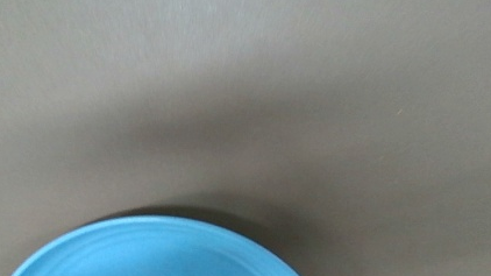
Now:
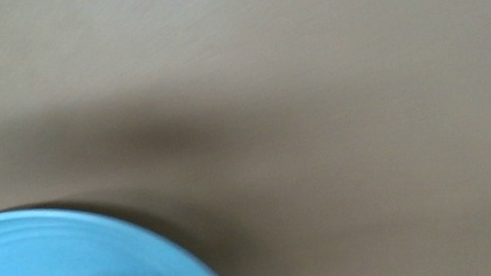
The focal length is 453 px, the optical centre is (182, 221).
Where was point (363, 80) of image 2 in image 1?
[423, 74]
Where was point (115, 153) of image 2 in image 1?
[194, 162]
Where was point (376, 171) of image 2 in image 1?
[443, 159]
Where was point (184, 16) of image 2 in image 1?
[248, 36]
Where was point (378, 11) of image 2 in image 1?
[435, 7]
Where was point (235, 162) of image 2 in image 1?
[303, 161]
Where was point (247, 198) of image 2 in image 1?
[316, 193]
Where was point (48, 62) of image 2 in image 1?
[132, 89]
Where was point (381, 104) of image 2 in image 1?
[443, 94]
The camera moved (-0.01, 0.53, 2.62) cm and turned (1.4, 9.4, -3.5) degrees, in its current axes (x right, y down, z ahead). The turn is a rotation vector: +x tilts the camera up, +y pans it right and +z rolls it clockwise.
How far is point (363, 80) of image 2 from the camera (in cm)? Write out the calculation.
Match in image 1: (423, 74)
Lens distortion: small
Without the rotation = (423, 74) rotated by (-1.4, -9.4, 3.5) degrees = (341, 108)
Shift in y = 108 − 80 = 28 px
Pixels from centre = 108 − 221 = -113 px
Depth = (focal length × move down − pixels from centre × move ahead) ÷ shift = (453 × 0.53 − (-113) × 2.62) ÷ 28 = (240.09 − (-296.06)) ÷ 28 = 536.15 ÷ 28 = 19.1 cm
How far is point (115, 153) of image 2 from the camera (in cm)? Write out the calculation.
Match in image 1: (194, 162)
Lens distortion: small
Without the rotation = (194, 162) rotated by (-1.4, -9.4, 3.5) degrees = (123, 171)
Shift in y = 171 − 153 = 18 px
Pixels from centre = 171 − 221 = -50 px
Depth = (focal length × move down − pixels from centre × move ahead) ÷ shift = (453 × 0.53 − (-50) × 2.62) ÷ 18 = (240.09 − (-131)) ÷ 18 = 371.09 ÷ 18 = 20.6 cm
